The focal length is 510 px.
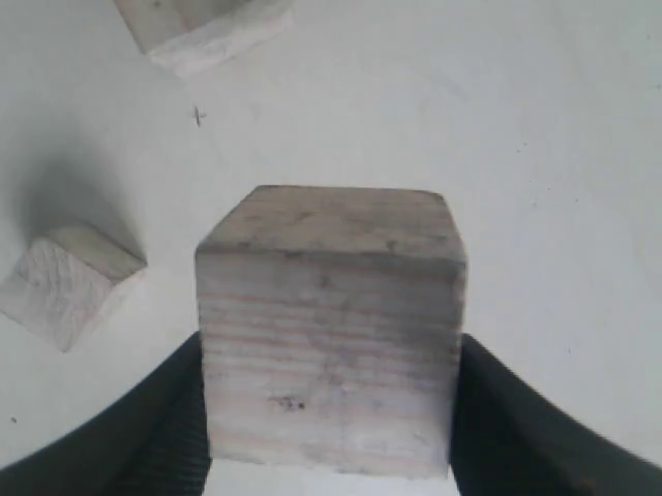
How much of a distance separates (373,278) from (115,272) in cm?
17.2

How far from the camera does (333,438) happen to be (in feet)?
0.33

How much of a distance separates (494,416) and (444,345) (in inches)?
0.55

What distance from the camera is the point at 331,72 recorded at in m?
0.24

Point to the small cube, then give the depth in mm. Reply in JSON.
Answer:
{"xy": [67, 284], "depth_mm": 215}

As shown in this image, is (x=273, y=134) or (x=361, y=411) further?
(x=273, y=134)

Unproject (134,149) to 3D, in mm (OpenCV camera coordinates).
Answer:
(-94, -38, 249)

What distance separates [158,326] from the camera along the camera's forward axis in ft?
0.85

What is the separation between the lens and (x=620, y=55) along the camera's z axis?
24.7cm

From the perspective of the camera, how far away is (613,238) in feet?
0.84

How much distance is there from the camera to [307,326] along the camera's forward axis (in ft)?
0.31

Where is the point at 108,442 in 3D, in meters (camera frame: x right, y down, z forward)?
(-0.031, 0.031, 0.073)

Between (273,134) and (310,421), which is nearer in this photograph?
(310,421)

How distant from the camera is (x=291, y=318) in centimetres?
9.4

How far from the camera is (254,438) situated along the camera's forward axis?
0.10 meters

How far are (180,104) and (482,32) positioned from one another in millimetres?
148

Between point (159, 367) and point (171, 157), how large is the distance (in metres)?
0.17

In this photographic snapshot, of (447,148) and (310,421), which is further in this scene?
(447,148)
